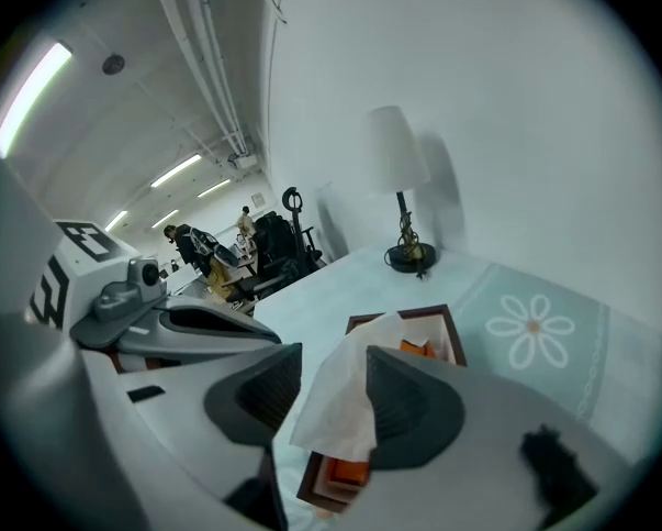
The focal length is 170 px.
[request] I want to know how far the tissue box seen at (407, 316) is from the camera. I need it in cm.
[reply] About 18.7 cm.
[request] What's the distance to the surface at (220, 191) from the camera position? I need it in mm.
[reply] Roughly 3860 mm.
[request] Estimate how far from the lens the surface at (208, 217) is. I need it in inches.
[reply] 154.4 in from the camera.
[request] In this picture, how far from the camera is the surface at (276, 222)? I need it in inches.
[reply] Depth: 71.2 in.
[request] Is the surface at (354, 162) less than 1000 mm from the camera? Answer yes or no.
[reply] Yes.
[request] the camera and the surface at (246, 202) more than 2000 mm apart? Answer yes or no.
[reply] Yes.
